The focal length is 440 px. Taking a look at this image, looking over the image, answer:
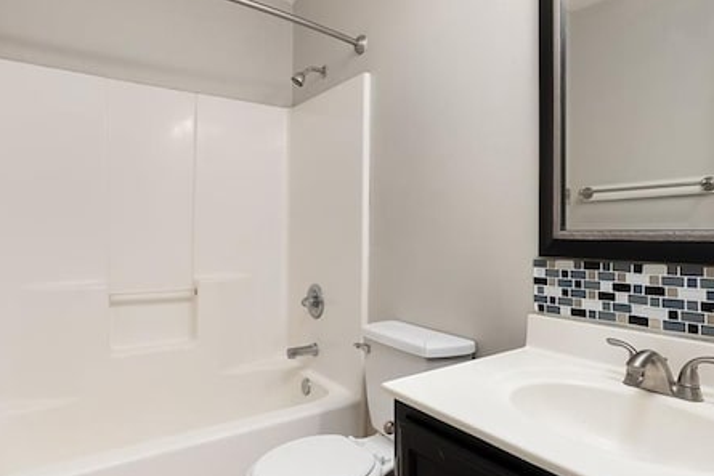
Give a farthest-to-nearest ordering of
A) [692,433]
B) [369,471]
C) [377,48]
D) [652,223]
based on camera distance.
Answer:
[377,48] → [369,471] → [652,223] → [692,433]

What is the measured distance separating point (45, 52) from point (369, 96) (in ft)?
4.88

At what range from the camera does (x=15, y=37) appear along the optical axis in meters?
2.00

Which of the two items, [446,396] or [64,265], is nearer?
[446,396]

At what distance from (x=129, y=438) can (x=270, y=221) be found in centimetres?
128

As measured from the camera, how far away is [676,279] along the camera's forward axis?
949 mm

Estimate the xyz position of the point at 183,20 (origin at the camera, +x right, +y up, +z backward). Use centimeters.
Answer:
(-91, 116, -238)

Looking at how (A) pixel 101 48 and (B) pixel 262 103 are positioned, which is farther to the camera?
(B) pixel 262 103

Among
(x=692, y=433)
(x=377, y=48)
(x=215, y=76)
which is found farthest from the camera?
(x=215, y=76)

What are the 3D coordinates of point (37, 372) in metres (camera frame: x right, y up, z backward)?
(-1.39, -0.59, -1.99)

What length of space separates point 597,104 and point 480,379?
0.78 meters

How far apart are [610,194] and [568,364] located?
0.45m

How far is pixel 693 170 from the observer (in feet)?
3.11

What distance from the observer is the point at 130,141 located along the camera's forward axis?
2.21 m

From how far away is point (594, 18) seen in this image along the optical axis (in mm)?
1132

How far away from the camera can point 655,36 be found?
3.37 feet

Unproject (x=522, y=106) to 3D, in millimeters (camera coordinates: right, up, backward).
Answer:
(503, 397, -1288)

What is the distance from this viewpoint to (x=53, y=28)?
208 centimetres

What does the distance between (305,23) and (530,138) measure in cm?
118

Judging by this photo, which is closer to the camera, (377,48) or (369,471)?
(369,471)

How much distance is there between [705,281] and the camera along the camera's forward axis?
904 mm

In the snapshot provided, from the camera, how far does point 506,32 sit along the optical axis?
1329 millimetres

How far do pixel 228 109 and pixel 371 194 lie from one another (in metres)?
1.06
